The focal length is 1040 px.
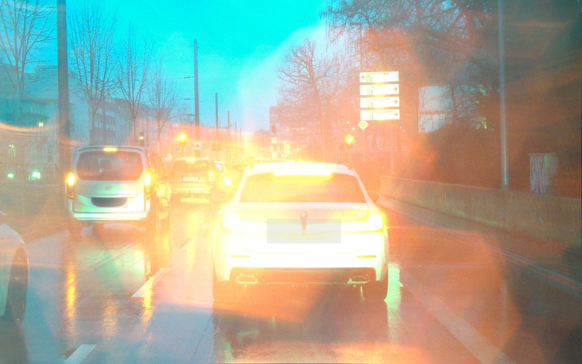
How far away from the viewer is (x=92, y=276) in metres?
20.2

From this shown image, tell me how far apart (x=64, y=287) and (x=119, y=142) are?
3.01 meters

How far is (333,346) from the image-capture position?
9928 mm

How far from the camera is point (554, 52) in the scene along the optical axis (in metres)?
18.1

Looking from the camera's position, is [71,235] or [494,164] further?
[494,164]

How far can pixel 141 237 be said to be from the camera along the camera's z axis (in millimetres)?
20325

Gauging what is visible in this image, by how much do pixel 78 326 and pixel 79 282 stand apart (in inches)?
33.8

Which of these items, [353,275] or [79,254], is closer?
[353,275]

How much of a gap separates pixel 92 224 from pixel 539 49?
9077 mm

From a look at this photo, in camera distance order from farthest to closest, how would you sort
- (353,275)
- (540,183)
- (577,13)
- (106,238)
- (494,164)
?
(494,164) → (540,183) → (106,238) → (577,13) → (353,275)

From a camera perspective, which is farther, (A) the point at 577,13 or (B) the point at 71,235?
(B) the point at 71,235

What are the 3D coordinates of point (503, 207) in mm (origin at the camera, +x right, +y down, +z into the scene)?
(4330, 576, 20979)

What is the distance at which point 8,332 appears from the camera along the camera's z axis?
864cm

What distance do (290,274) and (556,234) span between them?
8246 mm

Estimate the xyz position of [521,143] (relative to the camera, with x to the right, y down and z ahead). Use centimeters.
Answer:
(572, -86, 2563)

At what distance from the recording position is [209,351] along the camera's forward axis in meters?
9.89

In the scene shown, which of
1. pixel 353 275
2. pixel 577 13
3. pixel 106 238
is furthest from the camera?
pixel 106 238

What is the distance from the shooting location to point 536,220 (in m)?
18.1

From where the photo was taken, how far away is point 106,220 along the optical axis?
20242 mm

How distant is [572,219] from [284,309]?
7552 mm

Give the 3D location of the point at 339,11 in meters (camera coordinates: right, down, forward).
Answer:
(2.24, -7.41, 46.53)

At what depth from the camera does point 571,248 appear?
16.0m

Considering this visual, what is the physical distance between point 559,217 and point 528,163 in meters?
8.71
